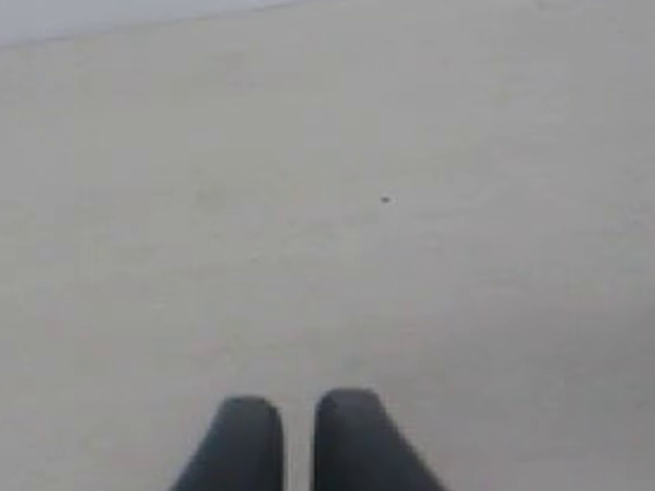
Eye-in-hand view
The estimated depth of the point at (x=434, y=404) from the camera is 38.1cm.
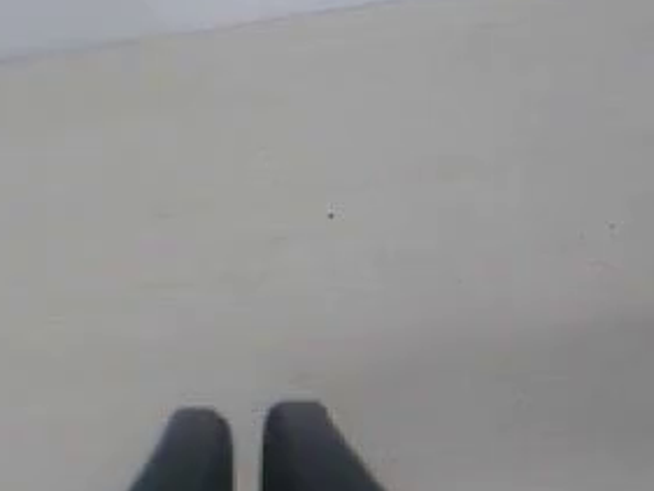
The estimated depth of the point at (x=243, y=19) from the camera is 66.3cm.
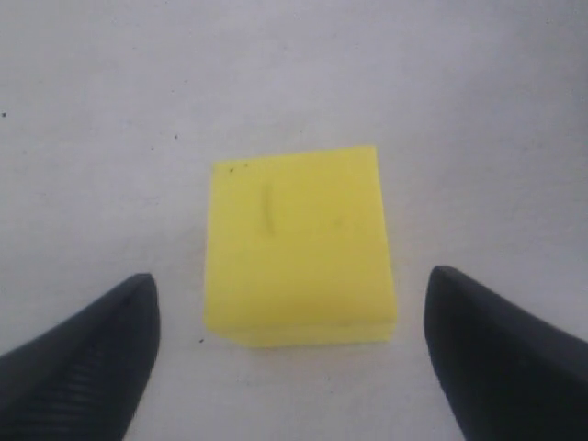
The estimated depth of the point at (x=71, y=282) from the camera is 21.7cm.
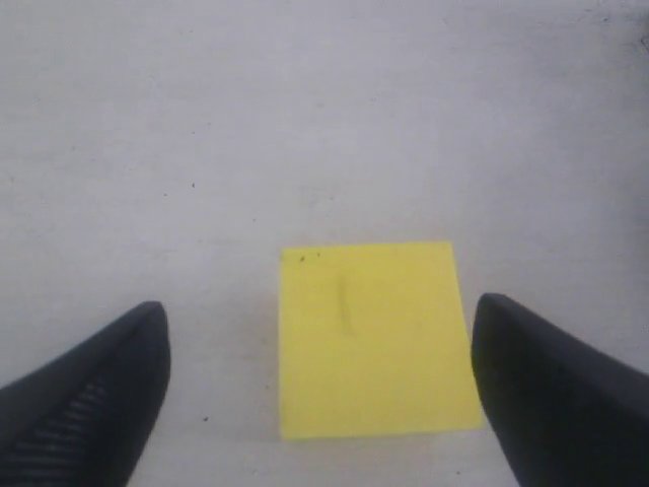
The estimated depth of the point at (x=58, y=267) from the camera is 22.7cm.
